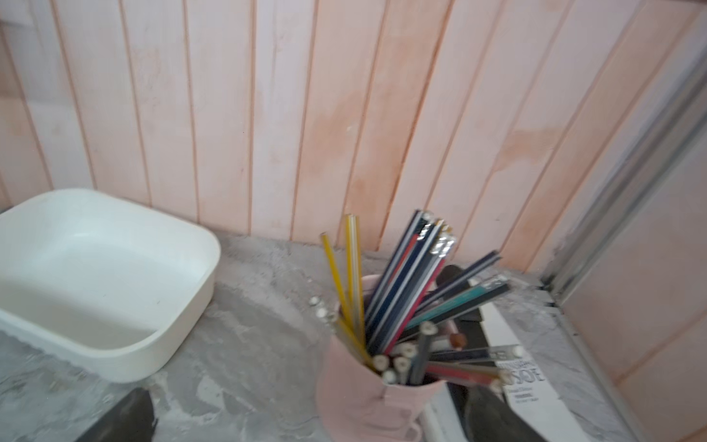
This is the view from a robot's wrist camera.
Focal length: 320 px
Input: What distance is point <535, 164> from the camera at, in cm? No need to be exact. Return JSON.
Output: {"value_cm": 45}
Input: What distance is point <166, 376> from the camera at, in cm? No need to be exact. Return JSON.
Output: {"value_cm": 30}
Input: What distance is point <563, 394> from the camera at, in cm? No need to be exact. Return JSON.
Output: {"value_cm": 38}
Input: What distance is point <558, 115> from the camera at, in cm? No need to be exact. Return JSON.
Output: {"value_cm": 42}
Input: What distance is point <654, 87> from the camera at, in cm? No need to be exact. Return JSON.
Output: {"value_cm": 41}
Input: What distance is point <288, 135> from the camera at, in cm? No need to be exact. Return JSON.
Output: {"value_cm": 41}
